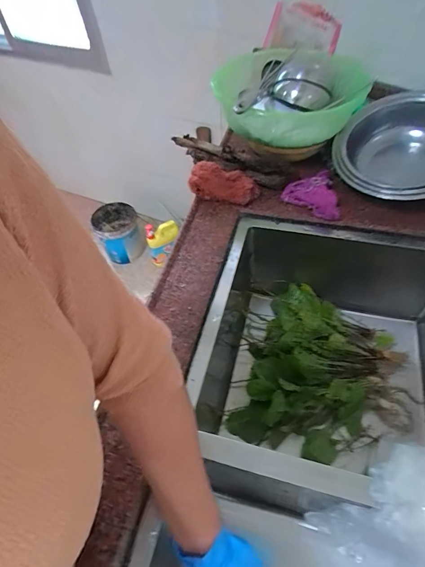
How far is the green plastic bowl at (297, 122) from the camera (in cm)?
66.5
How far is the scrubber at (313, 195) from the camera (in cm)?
66.0
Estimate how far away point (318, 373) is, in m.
0.60
